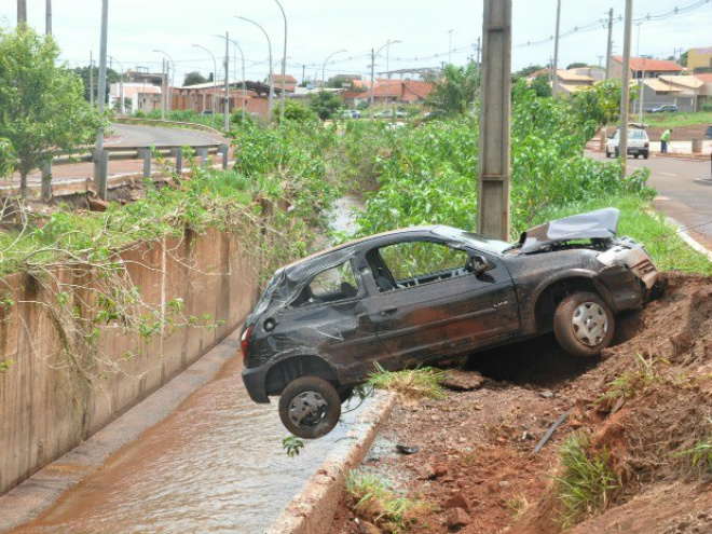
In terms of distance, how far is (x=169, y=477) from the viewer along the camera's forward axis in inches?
592

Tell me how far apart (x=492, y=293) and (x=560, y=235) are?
0.87 metres

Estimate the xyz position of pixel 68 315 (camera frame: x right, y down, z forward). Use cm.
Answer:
(-381, 64, 1465)

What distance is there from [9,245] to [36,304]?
0.89m

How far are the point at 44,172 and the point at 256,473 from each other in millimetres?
8889

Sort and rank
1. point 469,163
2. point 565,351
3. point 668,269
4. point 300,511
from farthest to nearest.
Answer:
point 469,163, point 668,269, point 565,351, point 300,511

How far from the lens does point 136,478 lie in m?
15.0

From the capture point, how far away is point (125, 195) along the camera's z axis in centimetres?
2484

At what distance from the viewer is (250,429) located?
17.0m

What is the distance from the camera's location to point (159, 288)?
1931 cm

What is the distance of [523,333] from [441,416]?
106 centimetres

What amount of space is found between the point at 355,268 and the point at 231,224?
12.8 metres

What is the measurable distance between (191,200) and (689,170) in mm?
29388

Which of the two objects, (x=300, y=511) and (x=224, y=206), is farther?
(x=224, y=206)

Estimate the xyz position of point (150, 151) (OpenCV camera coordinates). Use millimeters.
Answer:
(-4709, -2645, 25359)

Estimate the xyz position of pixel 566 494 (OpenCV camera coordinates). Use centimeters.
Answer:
(121, 131, 635)

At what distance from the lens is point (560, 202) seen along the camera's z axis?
22.2 m

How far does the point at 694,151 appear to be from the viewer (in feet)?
204

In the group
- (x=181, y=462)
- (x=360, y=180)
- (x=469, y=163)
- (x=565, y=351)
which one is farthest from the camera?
(x=360, y=180)

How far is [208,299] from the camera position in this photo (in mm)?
23062

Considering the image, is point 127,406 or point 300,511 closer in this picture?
point 300,511

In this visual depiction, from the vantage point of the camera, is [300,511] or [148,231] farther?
[148,231]

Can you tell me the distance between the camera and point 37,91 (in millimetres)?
21672
